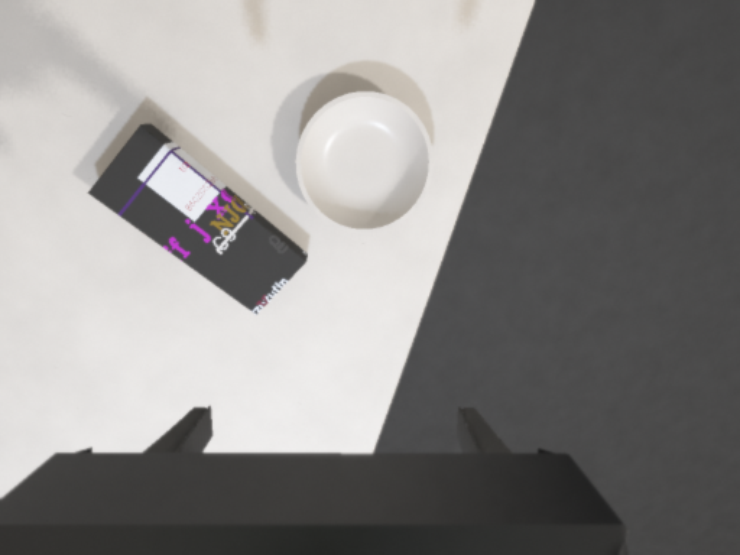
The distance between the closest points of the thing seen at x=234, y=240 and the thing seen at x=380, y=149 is 2.8 centimeters.
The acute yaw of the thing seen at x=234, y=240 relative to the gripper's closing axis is 43°.
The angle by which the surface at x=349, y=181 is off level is 0°.
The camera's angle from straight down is 23°.
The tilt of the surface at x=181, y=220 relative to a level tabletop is 0°.
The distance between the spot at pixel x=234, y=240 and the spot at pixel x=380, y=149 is 11.1 centimeters.
